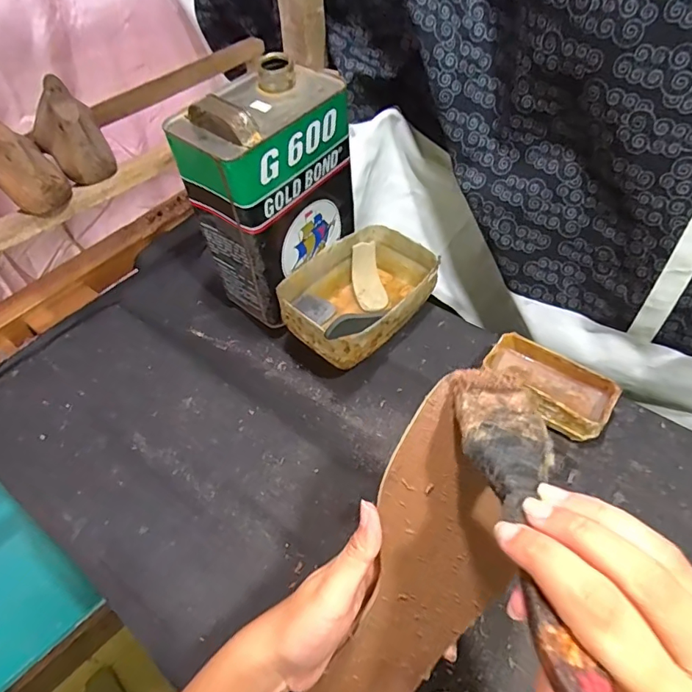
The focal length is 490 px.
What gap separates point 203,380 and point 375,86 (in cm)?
48.6

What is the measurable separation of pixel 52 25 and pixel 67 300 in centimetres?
53.4

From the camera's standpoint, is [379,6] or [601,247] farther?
[379,6]

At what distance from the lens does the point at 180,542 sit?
0.450 m

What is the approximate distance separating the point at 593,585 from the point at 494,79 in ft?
1.988

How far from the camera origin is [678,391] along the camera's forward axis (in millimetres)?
661

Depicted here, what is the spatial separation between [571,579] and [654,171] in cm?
48.3

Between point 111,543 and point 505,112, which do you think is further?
point 505,112

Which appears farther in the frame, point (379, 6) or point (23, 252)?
point (23, 252)

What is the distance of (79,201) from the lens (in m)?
0.512

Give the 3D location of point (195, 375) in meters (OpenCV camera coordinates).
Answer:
(-0.173, 0.034, 0.567)

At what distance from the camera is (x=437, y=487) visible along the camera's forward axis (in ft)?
0.875

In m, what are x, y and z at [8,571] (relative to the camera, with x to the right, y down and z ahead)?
(-0.471, 0.314, 0.687)

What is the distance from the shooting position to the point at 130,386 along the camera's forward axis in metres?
0.564

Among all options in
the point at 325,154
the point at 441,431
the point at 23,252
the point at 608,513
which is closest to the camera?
the point at 608,513

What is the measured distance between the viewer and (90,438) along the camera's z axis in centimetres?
52.7

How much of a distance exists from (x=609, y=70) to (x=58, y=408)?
0.666m

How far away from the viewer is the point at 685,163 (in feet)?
1.562

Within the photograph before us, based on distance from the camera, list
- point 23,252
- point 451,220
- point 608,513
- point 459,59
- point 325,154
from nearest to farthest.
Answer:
1. point 608,513
2. point 325,154
3. point 459,59
4. point 451,220
5. point 23,252

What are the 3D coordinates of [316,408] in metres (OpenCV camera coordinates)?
(-0.034, 0.073, 0.570)

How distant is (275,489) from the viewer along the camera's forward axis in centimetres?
47.8

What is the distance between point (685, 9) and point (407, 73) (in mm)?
336

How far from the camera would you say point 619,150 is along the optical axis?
51.1cm
